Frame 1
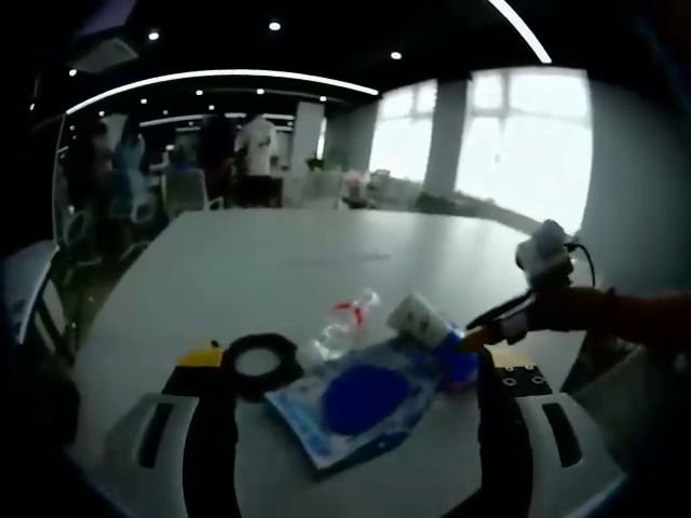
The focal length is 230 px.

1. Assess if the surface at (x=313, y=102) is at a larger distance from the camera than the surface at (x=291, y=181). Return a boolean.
true
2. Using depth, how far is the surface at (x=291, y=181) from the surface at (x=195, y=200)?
4.3 ft
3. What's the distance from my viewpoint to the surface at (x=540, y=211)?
5.6 ft
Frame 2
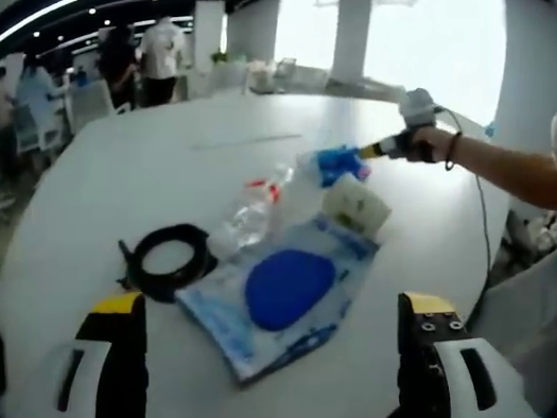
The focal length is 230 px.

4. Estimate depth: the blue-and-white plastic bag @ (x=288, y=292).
0.7 ft
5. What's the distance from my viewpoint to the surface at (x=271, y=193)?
0.9 ft
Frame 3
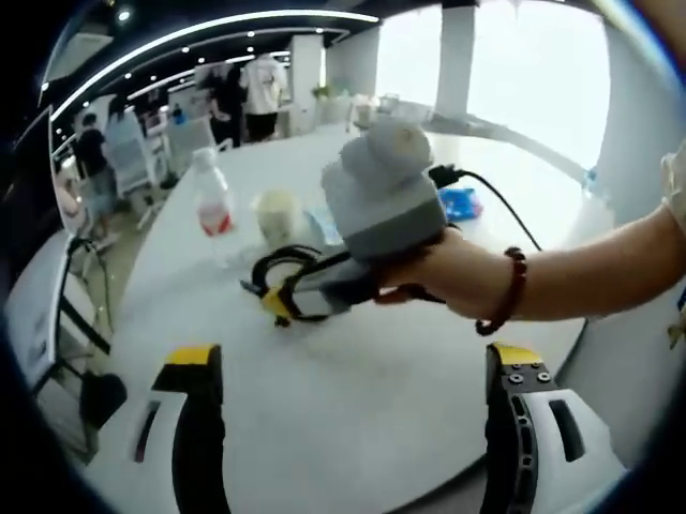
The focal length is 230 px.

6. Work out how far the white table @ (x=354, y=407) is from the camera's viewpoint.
0.6 ft
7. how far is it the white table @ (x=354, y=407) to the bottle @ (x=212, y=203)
0.9 ft
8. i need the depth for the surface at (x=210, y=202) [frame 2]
1.1 ft
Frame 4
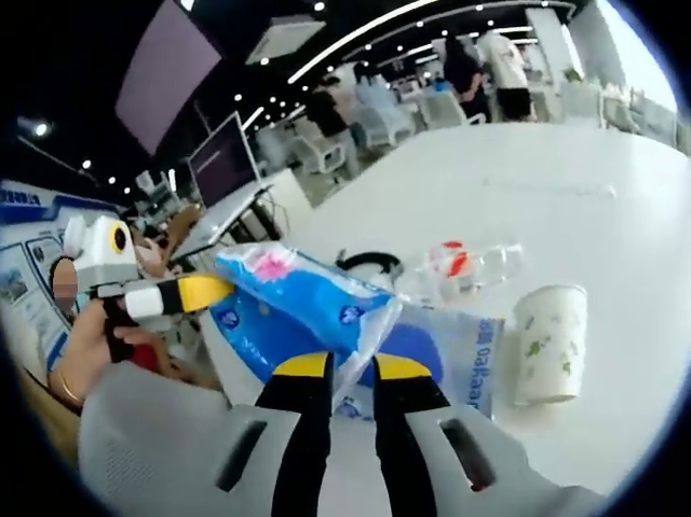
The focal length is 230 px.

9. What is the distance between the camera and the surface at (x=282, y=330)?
0.5 ft
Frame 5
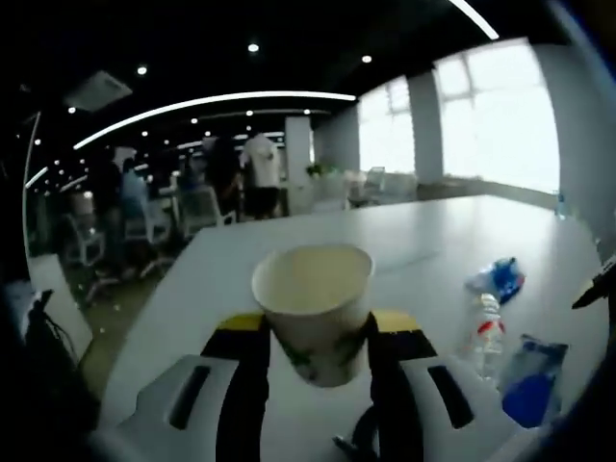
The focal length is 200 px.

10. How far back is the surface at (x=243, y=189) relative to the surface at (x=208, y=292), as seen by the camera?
6.9 ft
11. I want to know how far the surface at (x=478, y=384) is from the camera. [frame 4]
0.4 ft
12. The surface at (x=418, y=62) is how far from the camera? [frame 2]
5.5 ft
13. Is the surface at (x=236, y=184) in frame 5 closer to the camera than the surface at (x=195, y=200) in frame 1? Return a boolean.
false
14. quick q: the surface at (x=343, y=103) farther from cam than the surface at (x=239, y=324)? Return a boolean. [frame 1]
true
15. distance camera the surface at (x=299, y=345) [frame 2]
0.6 ft
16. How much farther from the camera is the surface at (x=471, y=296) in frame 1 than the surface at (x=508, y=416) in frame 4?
1.3 ft
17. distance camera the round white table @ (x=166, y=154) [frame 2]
1.5 ft
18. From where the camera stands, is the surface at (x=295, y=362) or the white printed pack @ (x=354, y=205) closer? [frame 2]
the surface at (x=295, y=362)
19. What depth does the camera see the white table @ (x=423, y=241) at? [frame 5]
1.8 ft
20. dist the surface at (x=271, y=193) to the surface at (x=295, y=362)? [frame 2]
0.6 ft
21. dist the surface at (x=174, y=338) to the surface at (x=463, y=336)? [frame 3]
1.2 ft
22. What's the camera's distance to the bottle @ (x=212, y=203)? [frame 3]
0.8 ft
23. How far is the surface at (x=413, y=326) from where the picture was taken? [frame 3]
0.8 ft
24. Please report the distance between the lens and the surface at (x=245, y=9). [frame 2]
12.6 ft
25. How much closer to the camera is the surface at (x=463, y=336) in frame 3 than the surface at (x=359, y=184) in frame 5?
9.7 ft
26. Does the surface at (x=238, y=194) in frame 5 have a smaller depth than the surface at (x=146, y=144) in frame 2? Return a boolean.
false
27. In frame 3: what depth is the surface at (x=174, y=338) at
0.7 ft
